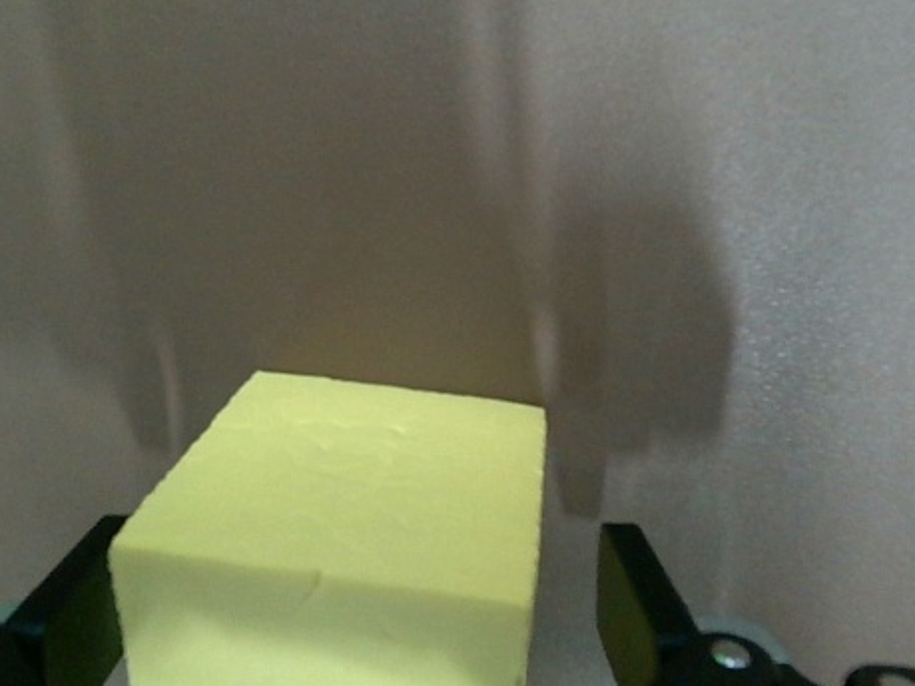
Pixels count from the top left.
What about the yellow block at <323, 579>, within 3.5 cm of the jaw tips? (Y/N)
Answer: N.
